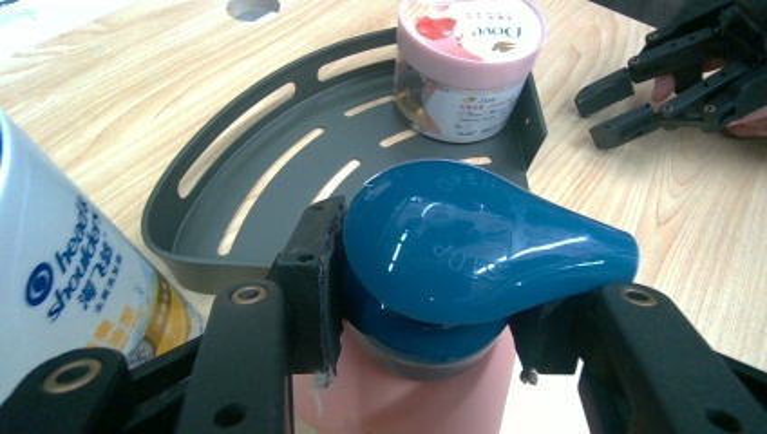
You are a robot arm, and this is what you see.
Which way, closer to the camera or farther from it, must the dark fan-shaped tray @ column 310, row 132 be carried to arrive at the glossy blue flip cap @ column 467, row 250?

closer

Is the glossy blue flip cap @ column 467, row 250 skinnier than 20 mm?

no

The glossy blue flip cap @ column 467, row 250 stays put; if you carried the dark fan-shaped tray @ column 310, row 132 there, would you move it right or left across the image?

right

